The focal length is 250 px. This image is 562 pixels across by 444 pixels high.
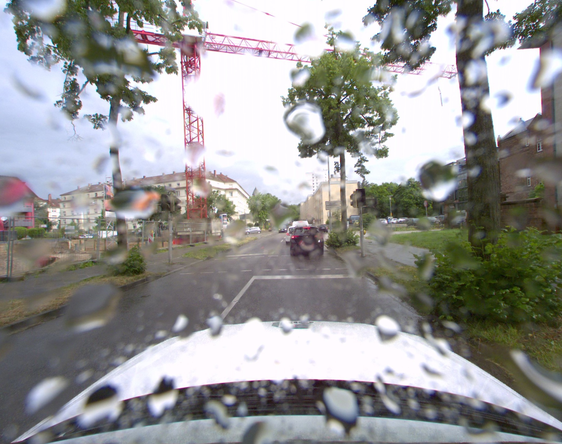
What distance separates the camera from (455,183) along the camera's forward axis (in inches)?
2828

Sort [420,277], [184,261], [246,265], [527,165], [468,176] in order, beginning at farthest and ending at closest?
[527,165] > [184,261] > [246,265] > [420,277] > [468,176]

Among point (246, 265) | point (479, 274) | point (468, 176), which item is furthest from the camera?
point (246, 265)

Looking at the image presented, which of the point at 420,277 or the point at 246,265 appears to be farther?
the point at 246,265

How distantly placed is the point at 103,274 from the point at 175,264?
9.53 ft

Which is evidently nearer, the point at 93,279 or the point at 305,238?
the point at 93,279

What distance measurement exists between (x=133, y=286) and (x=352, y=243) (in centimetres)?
1106

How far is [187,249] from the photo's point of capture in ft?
60.6

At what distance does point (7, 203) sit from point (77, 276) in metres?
62.0

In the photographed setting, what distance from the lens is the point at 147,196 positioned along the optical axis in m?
47.8

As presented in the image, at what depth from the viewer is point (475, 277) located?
3.52 meters

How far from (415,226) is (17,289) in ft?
146

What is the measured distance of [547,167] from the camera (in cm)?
1458

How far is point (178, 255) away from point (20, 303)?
350 inches

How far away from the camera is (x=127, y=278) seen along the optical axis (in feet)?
25.4

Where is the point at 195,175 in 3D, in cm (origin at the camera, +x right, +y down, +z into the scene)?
(-1157, -623, 3491)

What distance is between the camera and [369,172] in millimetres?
16572

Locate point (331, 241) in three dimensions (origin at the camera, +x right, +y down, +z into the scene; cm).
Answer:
(304, 116, 1517)

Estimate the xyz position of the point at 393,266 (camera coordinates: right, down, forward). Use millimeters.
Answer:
(3534, 1388, 7820)

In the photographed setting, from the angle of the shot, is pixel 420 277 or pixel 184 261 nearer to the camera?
pixel 420 277

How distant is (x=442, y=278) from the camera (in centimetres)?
387

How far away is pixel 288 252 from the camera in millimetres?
12923

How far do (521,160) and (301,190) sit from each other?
2186 inches
